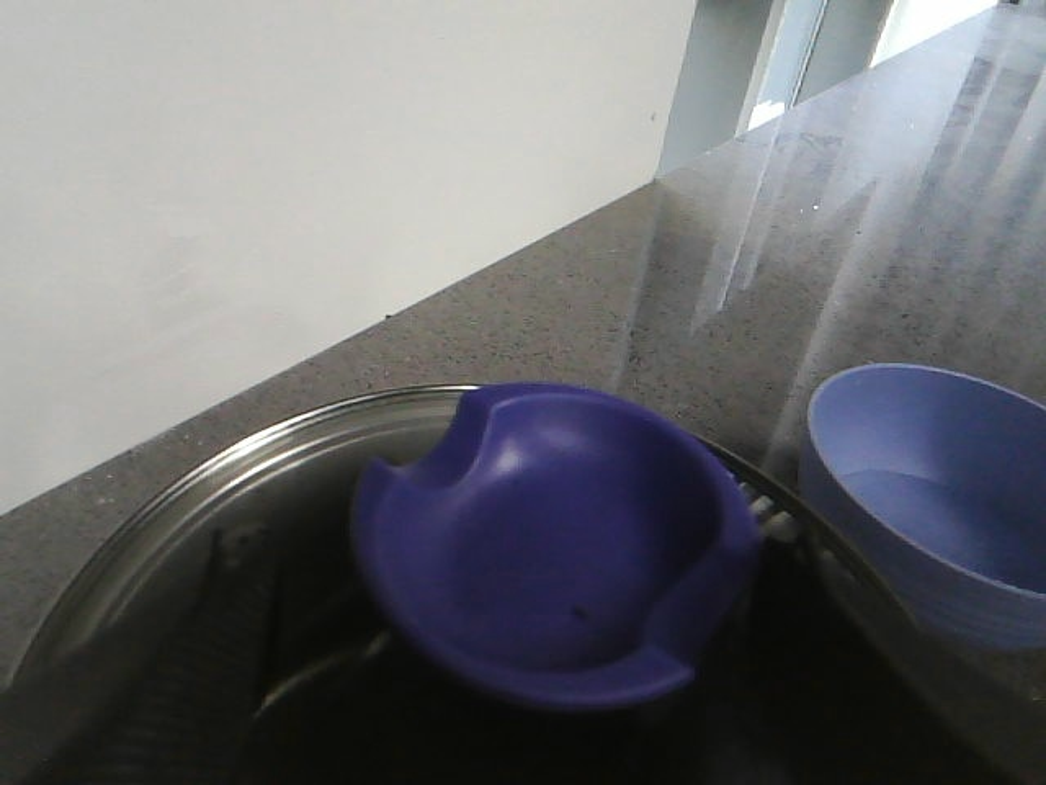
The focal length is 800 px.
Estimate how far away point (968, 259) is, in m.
0.689
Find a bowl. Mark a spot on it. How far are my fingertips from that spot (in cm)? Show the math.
Where the fingertips would meet: pixel (521, 589), depth ≈ 11.6 cm
Bowl: pixel (564, 551), depth ≈ 12.8 cm
Ahead = object depth - fingertip depth = 12.8 - 11.6 = 1.2 cm
Right of the fingertips ≈ 0.7 cm
Down from the fingertips ≈ -0.3 cm
Distance = sqrt(ahead^2 + right^2 + down^2) = sqrt(1.2^2 + 0.7^2 + (-0.3)^2) = 1.4 cm
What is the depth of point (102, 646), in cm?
7.9
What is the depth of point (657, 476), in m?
0.137
